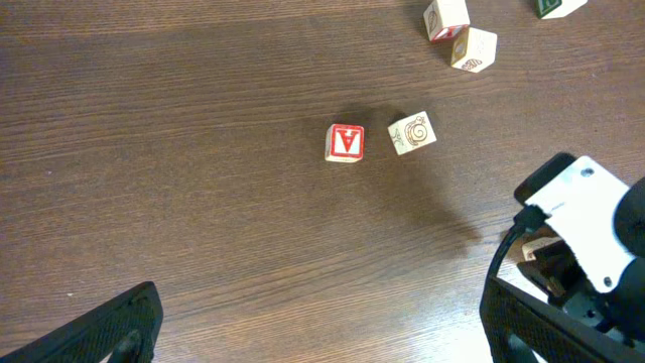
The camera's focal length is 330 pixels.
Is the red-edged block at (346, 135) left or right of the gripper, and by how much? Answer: right: 0.021 m
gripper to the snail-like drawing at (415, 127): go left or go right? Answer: right
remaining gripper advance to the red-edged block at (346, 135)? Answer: about 0.211 m
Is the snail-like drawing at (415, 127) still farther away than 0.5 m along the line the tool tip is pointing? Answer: no
